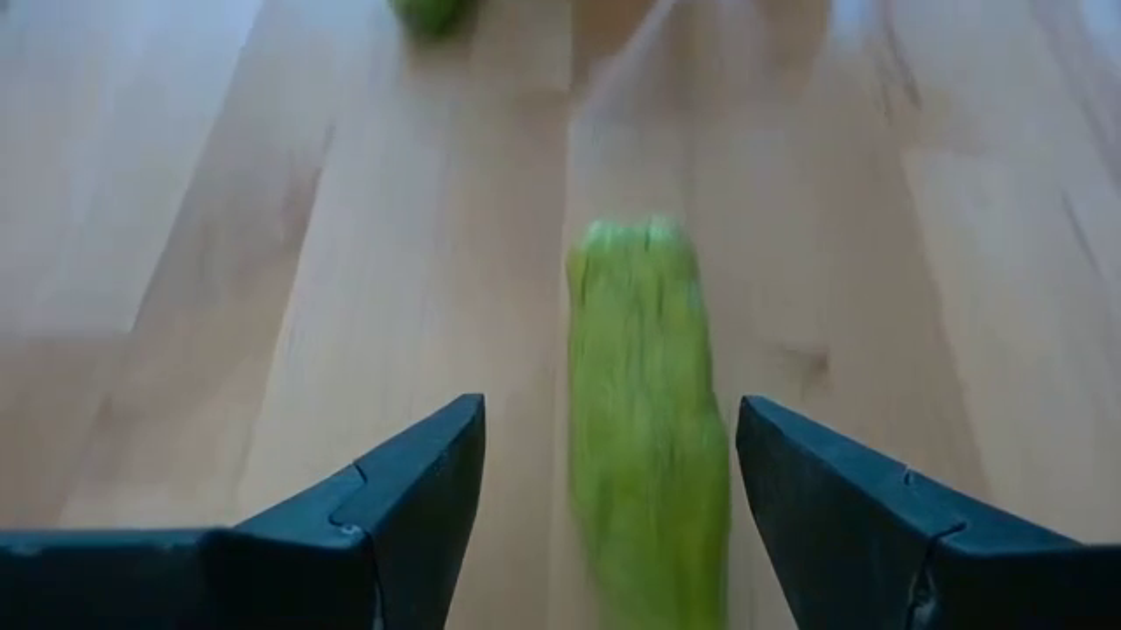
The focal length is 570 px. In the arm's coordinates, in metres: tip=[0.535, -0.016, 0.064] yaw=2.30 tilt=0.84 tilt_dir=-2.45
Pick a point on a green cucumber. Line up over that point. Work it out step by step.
Green cucumber: at (648, 412)
Spot straight below the gripper: (603, 458)
Gap right in the image ≈ 0.011 m
Gap up in the image ≈ 0.011 m
Image right, in the arm's axes = (cos(yaw), sin(yaw)) = (cos(2.30), sin(2.30)) = (-0.666, 0.746)
Image up, in the arm's axes = (-sin(yaw), cos(yaw)) = (-0.746, -0.666)
Move = gap right × image right + gap up × image up = 0.011 × (-0.666, 0.746) + 0.011 × (-0.746, -0.666) = (-0.016, 0.001) m
New position = tip + move = (0.535, -0.016) + (-0.016, 0.001) = (0.519, -0.015) m
Length of the move = √((-0.016)² + 0.001²) = 0.016 m
Lined up before moving (within 0.02 m)? 0.016 < 0.02, so yes
